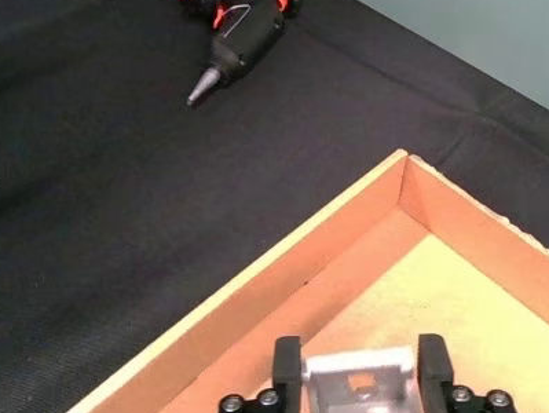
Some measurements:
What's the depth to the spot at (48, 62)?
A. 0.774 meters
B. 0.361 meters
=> B
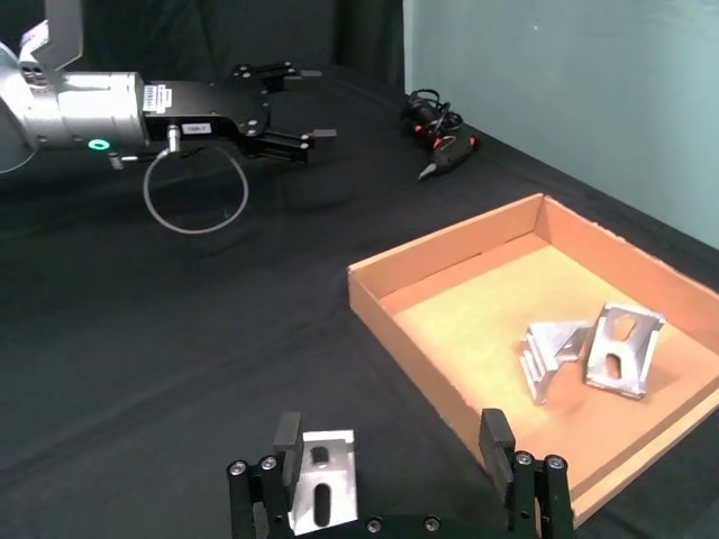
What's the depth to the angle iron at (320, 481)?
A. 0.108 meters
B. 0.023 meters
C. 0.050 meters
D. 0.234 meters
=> D
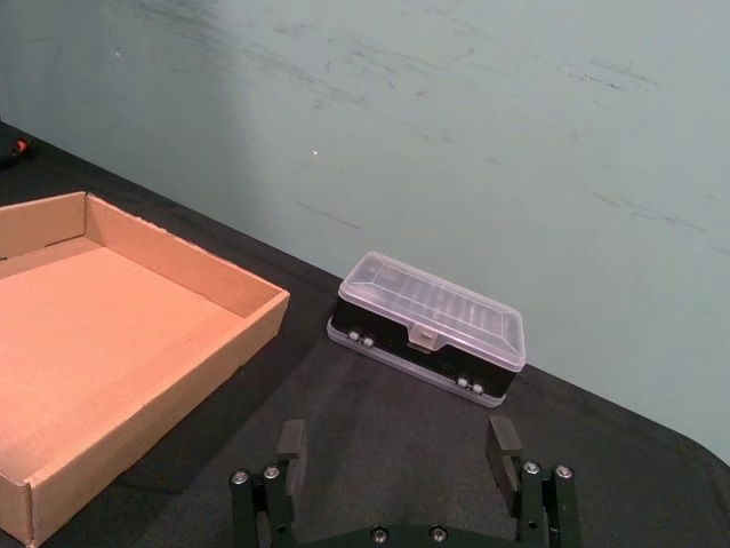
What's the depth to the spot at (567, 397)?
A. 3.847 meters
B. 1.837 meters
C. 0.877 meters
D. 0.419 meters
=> D
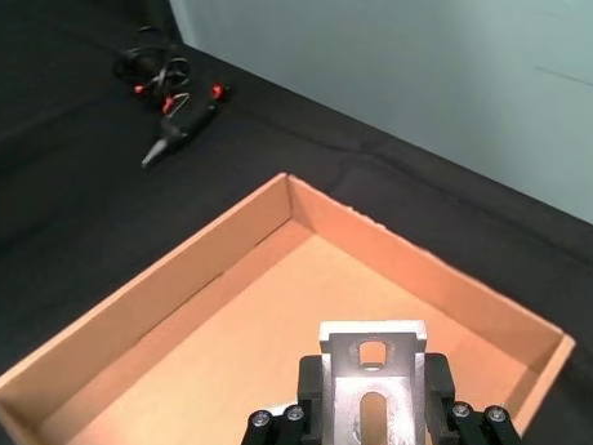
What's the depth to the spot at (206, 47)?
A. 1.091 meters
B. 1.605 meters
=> A
